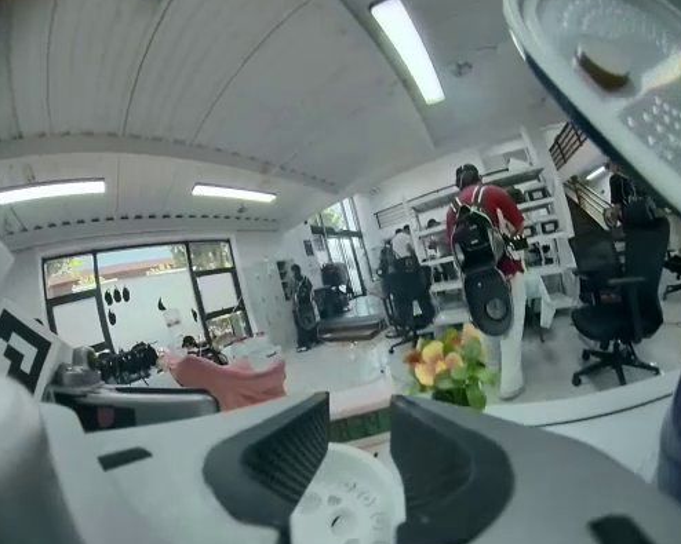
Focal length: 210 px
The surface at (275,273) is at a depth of 421.5 cm.
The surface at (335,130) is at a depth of 238.4 cm.
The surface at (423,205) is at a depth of 284.1 cm.
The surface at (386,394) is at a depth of 25.9 cm.
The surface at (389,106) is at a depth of 209.0 cm.
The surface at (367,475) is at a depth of 17.3 cm.
